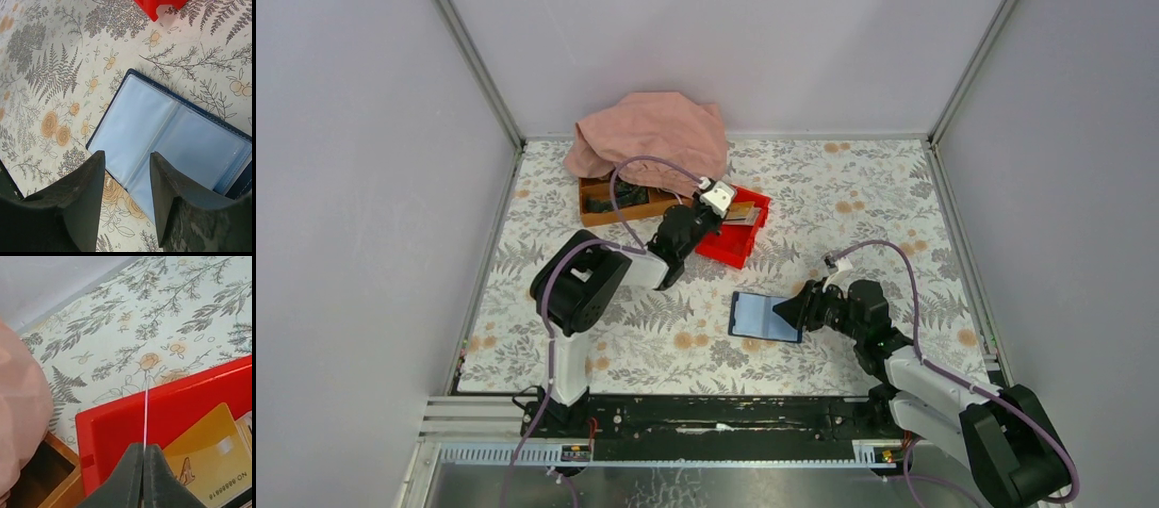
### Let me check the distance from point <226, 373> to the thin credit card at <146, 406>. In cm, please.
approximately 4.8 cm

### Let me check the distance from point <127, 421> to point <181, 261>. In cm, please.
approximately 26.6 cm

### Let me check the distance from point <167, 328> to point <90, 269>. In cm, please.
approximately 15.2 cm

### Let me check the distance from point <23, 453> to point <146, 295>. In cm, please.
approximately 24.7 cm

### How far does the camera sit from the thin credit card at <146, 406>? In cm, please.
approximately 21.8 cm

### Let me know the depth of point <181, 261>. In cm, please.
approximately 43.4 cm

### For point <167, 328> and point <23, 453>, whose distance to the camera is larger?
point <167, 328>

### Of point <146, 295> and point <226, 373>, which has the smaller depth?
point <226, 373>

